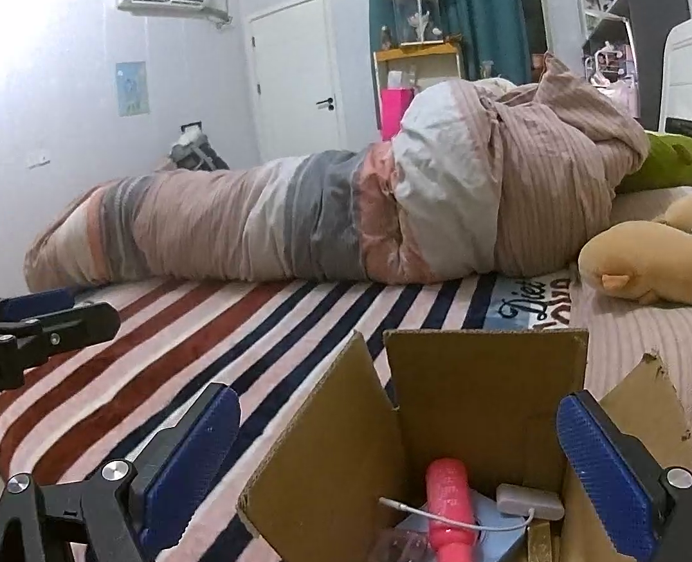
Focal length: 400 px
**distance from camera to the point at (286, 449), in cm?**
About 18 cm.

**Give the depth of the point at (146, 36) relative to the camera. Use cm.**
About 230 cm.

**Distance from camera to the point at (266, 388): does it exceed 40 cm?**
Yes.

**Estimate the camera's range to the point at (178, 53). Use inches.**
About 103 in.

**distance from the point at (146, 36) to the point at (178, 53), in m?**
About 0.35 m.

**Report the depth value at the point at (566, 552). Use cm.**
About 19 cm.

